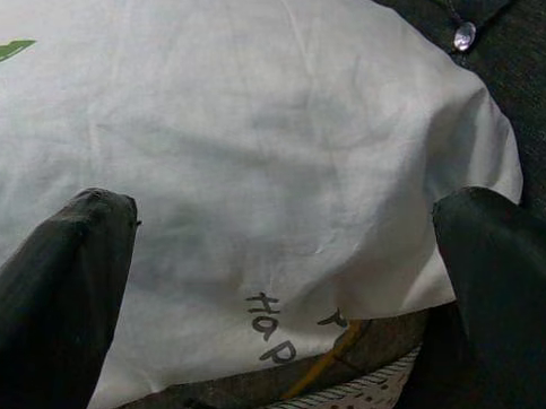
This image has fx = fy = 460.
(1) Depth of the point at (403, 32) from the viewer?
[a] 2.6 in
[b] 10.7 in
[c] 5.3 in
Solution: b
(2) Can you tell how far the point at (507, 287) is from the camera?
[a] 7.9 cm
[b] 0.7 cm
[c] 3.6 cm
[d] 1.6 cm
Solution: a
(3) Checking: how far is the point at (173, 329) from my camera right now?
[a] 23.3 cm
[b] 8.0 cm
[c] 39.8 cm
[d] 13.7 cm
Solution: a
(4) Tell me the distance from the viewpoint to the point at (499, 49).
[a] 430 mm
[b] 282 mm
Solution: b
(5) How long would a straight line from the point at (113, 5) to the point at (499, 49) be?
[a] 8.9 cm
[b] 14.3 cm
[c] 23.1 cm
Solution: c
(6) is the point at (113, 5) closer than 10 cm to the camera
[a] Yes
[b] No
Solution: b
